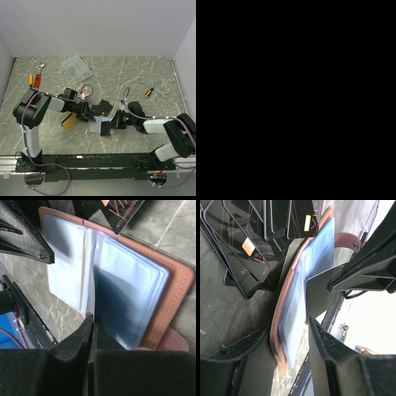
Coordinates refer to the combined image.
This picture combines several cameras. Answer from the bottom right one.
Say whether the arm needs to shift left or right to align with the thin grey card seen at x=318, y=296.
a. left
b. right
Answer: b
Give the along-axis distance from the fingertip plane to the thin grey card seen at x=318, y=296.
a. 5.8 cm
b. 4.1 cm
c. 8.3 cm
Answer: a
